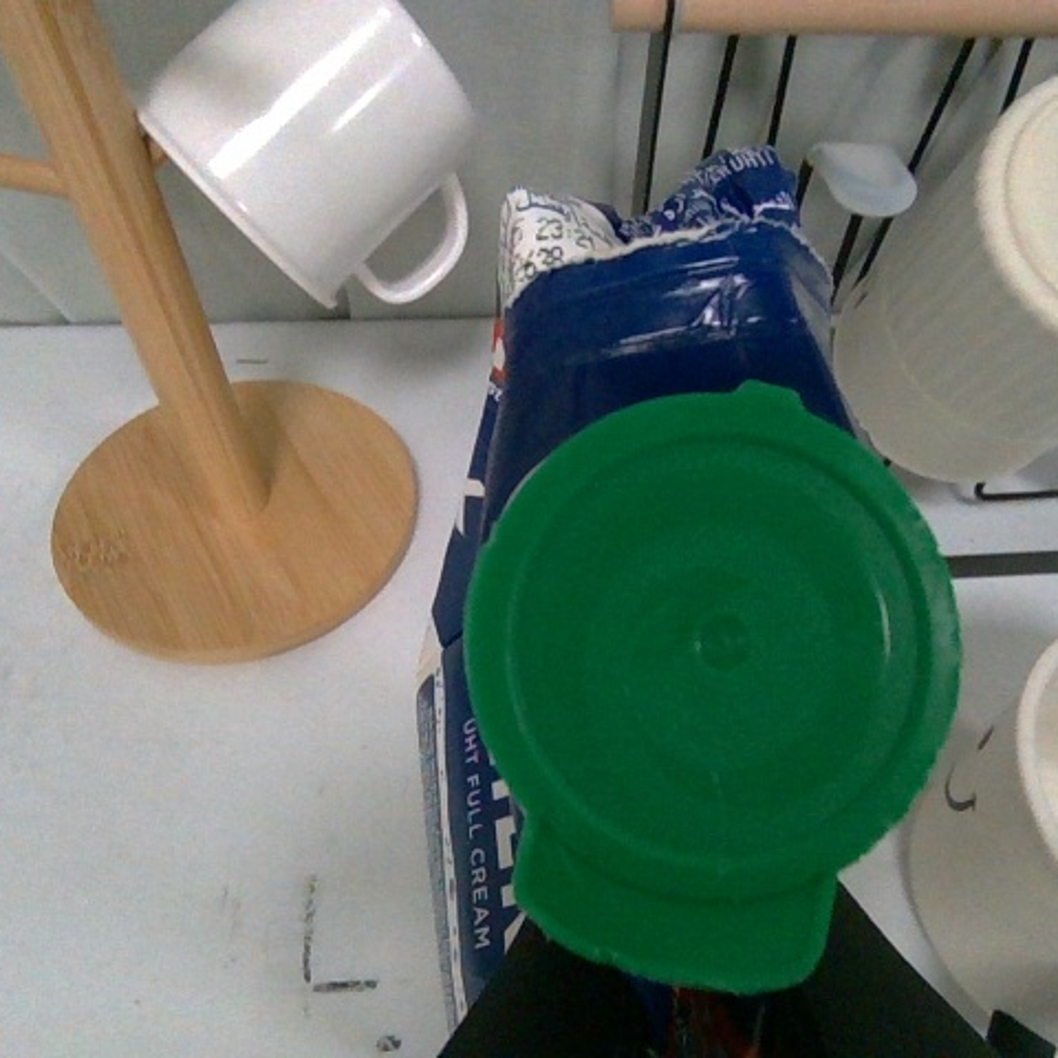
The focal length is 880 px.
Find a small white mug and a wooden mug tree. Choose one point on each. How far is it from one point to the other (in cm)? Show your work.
Small white mug: pixel (316, 133), depth ≈ 21.0 cm
Wooden mug tree: pixel (195, 441), depth ≈ 27.6 cm
Gap in the image plane ≈ 8.8 cm
Depth gap = 27.6 - 21.0 = 6.6 cm
Straight-line distance = √(gap in the image plane² + depth gap²) = √(8.8² + 6.6²) = 11.0 cm
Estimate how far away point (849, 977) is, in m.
0.063
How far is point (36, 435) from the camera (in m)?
0.345
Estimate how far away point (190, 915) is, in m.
0.240
